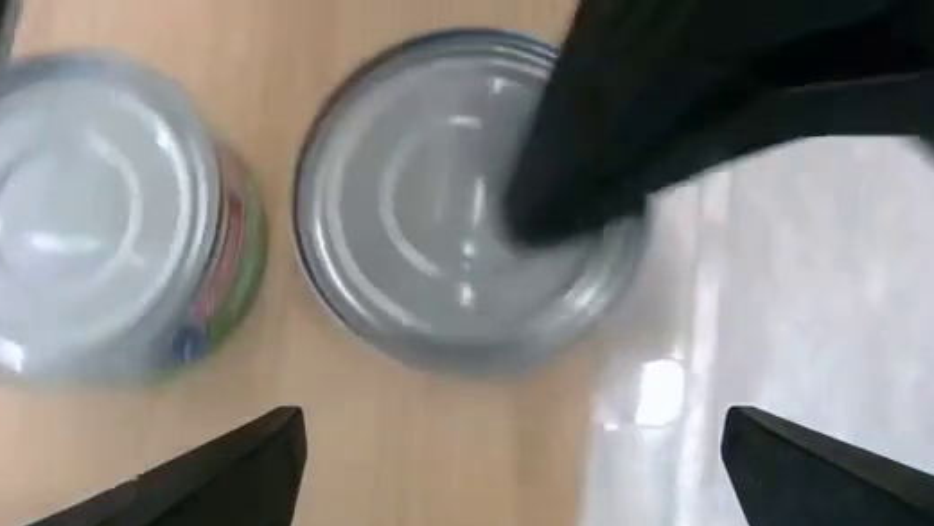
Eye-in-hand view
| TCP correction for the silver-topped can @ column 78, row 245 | Left: 0.098 m, up: 0.029 m |
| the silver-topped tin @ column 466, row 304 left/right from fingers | Left: 0.010 m |
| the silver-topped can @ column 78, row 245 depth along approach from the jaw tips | 0.033 m |
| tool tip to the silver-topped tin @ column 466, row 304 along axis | 0.020 m |
